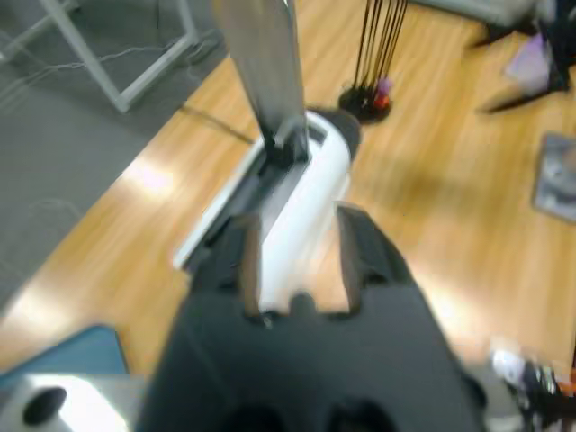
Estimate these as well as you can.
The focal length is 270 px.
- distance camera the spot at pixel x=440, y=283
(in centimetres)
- Estimated at 41.0cm.
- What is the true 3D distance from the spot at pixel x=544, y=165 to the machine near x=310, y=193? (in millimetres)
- About 491mm apart.
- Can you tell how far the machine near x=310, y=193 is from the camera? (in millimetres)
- It's roughly 239mm from the lens.
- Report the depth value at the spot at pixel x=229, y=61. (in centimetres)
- Roughly 62.8cm.
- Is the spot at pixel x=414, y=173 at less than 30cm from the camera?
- No.
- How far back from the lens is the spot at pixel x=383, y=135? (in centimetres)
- It's about 53.1cm away.
